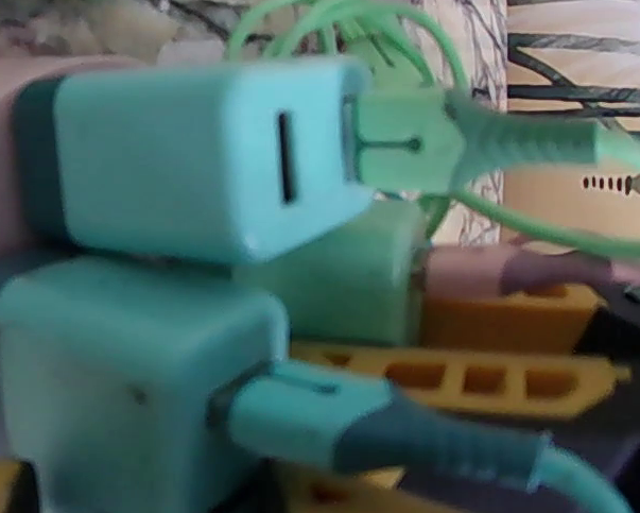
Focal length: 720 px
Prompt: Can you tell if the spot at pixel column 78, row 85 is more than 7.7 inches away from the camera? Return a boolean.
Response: false

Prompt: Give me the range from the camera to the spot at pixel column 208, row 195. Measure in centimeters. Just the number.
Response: 8.5

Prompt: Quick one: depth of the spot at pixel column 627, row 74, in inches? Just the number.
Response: 26.2

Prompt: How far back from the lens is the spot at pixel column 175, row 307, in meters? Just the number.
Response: 0.086

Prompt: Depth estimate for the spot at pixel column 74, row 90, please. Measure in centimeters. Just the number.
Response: 9.2

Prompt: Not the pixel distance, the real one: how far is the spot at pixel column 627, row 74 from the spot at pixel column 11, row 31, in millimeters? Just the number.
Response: 674

